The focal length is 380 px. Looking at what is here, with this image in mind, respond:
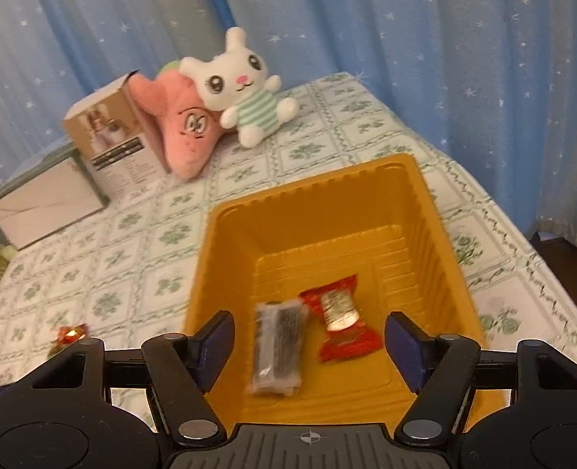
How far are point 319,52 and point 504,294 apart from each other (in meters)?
0.638

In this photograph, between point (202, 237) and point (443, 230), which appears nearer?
point (443, 230)

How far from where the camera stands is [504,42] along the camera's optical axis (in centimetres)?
66.5

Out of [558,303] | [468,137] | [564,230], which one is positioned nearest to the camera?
[558,303]

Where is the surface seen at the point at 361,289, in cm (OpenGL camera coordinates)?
(6.7, -5.1, -34.6)

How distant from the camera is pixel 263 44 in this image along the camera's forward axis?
721 mm

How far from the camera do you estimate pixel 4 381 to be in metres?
0.418

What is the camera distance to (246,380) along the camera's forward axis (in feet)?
1.028

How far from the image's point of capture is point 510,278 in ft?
0.951

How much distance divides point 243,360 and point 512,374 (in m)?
0.276

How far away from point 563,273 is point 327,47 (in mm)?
1012

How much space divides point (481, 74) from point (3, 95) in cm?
132.3

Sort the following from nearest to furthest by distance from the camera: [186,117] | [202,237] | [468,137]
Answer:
[202,237] → [186,117] → [468,137]

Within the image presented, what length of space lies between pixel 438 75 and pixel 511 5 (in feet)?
0.826

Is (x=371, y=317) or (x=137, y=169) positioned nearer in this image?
(x=371, y=317)

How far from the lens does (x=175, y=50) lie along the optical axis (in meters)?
0.746

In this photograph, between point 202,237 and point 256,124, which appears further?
point 256,124

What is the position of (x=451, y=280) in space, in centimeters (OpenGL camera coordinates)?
(11.0, -3.2, -24.2)

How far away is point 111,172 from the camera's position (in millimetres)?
650

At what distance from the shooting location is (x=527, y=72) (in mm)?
724

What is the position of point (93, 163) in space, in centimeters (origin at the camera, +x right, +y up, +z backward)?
(-36.1, 12.8, -63.5)

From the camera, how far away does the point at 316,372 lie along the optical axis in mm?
299

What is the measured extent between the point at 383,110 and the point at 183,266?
0.378m
